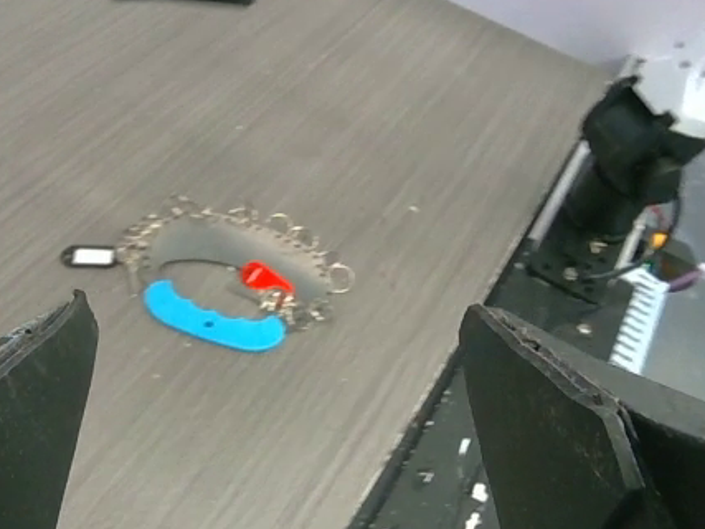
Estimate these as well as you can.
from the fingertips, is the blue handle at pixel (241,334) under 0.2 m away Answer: no
